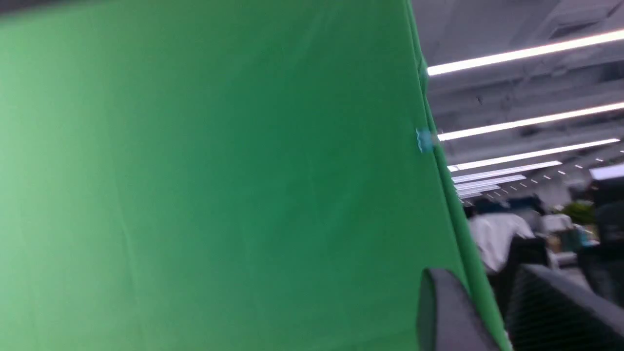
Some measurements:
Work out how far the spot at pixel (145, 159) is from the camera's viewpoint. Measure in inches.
The depth is 15.0 in.

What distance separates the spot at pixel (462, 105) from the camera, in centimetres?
Estimated at 416.5 cm.

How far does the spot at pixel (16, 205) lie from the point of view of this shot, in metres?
The camera is 0.396 m from the spot at pixel (16, 205).

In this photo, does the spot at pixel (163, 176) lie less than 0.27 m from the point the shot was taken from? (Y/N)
N

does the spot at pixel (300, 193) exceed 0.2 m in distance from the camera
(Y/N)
Y

